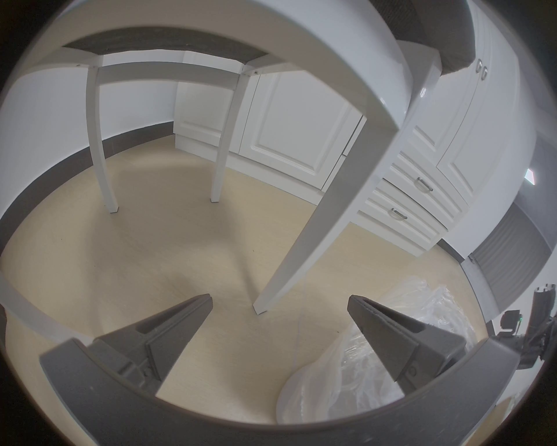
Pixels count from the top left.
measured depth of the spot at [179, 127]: 0.583 m.
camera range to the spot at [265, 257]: 0.395 m.
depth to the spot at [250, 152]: 0.612 m.
